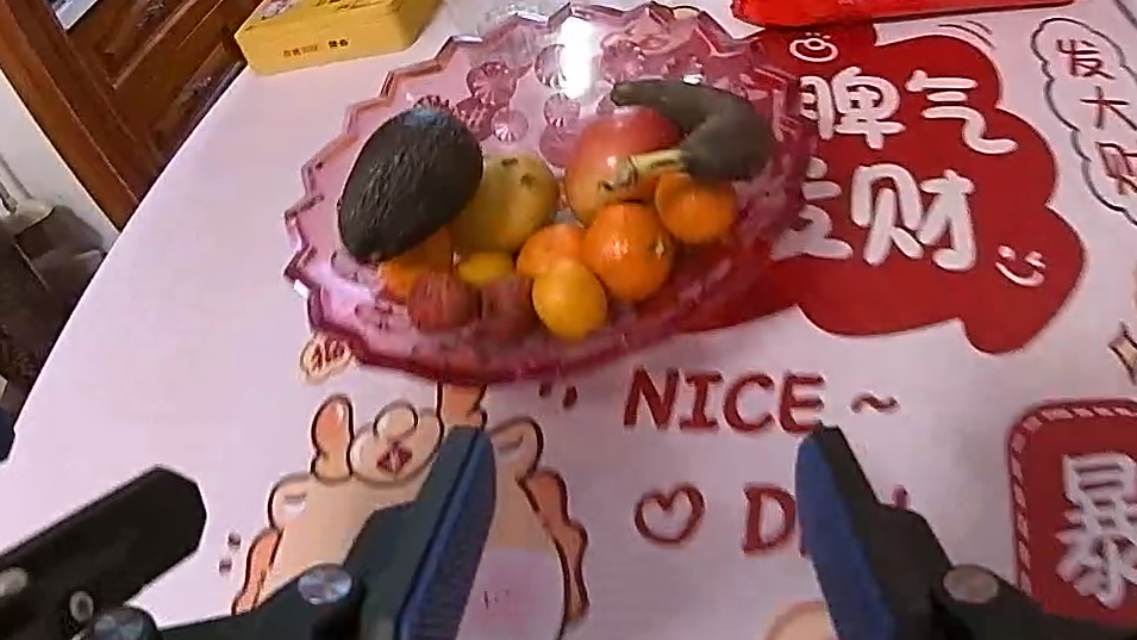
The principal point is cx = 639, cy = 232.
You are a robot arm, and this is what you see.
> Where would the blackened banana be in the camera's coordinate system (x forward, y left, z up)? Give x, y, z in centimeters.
(32.6, -2.7, 5.9)
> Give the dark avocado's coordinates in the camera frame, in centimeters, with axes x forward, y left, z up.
(30.7, 10.2, 3.1)
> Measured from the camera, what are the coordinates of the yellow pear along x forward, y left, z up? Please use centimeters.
(36.1, 6.9, 2.5)
